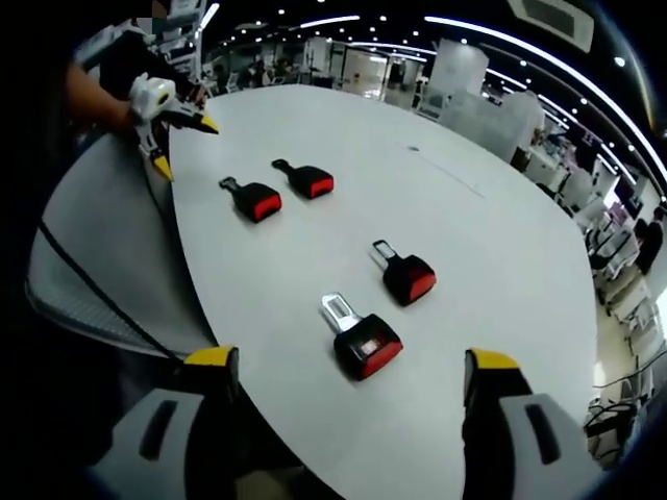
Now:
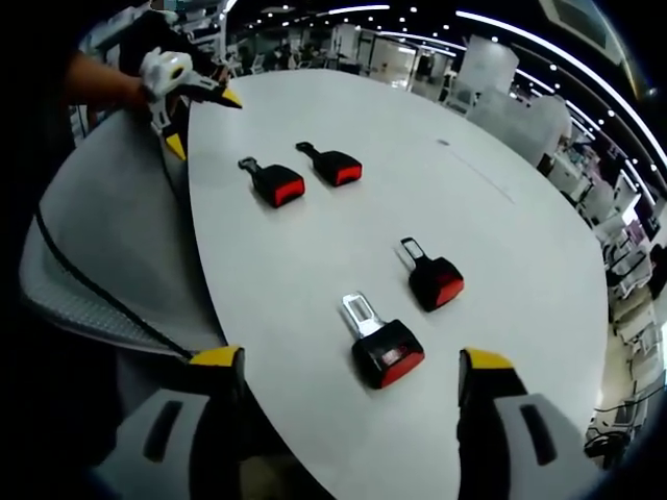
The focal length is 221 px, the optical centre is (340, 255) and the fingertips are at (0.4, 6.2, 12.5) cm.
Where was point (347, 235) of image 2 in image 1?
[323, 243]
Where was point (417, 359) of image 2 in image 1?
[395, 349]
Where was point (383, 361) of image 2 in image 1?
[362, 352]
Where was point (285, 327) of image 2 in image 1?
[270, 328]
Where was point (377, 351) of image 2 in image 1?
[357, 343]
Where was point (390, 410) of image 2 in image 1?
[375, 400]
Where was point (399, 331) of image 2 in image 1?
[376, 324]
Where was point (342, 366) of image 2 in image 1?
[326, 360]
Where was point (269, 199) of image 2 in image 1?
[249, 215]
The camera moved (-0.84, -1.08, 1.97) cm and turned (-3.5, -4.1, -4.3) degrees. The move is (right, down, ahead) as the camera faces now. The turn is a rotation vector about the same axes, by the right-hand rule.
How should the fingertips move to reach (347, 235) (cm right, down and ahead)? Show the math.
Same point in image 1: (323, 243)
Lens distortion: small
Corrected for the turn = (323, 243) rotated by (3.5, 4.1, 4.3) degrees = (340, 229)
Disparity in x = 340 - 347 = -7 px, too small to triangulate
Depth: about 26.0 cm
Right of the camera = (x - centre x) * depth / focal length = (347 - 340) * 26.0 / 221 = 0.8 cm
Down from the camera = (y - centre y) * depth / focal length = (235 - 255) * 26.0 / 221 = -2.4 cm
From the fingertips = (right, down, depth) - fingertips = (0.8, -2.4, 26.0) - (0.4, 6.2, 12.5) = (0.4, -8.6, 13.5) cm
Between the fingers? no
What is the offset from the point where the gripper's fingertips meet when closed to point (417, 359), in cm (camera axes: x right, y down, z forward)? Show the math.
Same point in image 1: (395, 349)
Lens distortion: too large to triangulate
Depth: about 16.2 cm
Right of the camera: about 6.4 cm
Down from the camera: about 8.8 cm
From the fingertips = (right, down, depth) - fingertips = (6.4, 8.8, 16.2) - (0.4, 6.2, 12.5) = (6.0, 2.6, 3.7) cm
Between the fingers? no
